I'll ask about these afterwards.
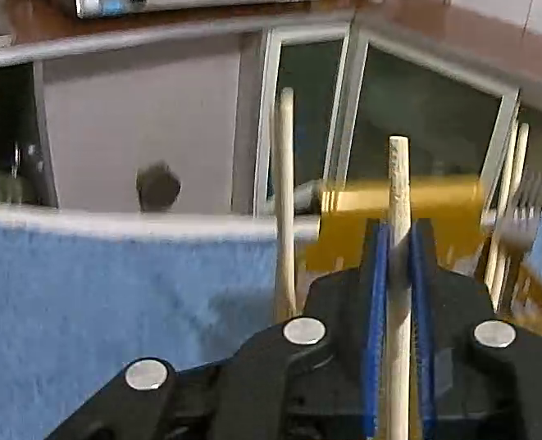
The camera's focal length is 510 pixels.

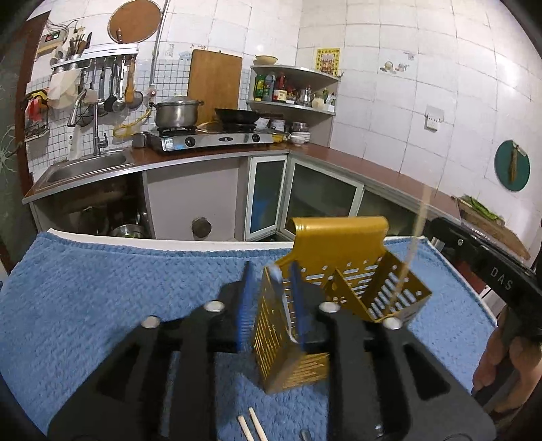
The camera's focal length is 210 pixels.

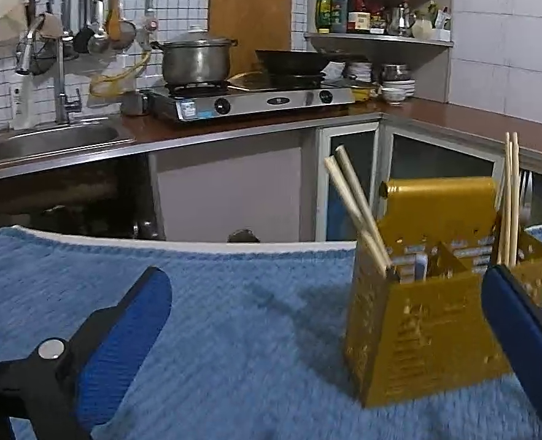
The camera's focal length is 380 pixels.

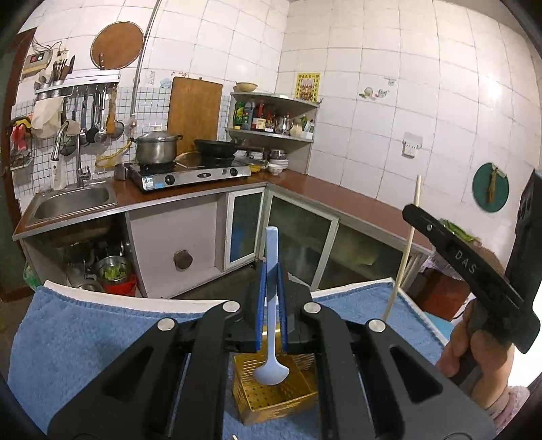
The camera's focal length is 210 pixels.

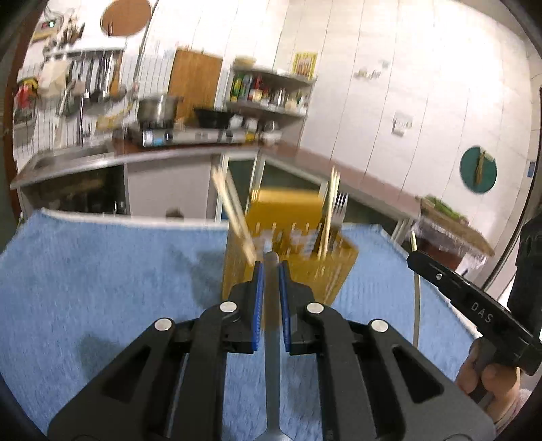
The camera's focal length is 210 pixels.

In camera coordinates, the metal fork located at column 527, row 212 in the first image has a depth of 292 millimeters.
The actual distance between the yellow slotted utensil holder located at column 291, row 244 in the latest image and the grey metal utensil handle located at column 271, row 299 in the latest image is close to 191 millimeters.
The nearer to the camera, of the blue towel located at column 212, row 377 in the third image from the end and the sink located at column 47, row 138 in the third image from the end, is the blue towel.
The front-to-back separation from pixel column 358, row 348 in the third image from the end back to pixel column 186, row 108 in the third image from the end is 785 millimeters.
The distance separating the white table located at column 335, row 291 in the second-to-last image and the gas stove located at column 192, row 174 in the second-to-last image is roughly 896 millimeters.
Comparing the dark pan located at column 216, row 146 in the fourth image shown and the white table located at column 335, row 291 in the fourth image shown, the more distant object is the dark pan.
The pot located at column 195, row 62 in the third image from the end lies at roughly 1151 millimeters from the camera.
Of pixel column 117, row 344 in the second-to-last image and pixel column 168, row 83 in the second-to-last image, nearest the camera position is pixel column 117, row 344 in the second-to-last image.
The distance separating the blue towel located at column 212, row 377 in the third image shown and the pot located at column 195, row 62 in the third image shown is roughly 1077 millimeters.
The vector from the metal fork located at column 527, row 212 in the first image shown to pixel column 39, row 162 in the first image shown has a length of 1049 millimeters.
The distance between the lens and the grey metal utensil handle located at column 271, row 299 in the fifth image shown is 111 millimeters.
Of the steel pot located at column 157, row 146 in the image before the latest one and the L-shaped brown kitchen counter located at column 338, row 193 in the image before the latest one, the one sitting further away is the L-shaped brown kitchen counter.
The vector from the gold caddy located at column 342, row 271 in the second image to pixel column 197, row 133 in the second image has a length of 1061 millimeters.
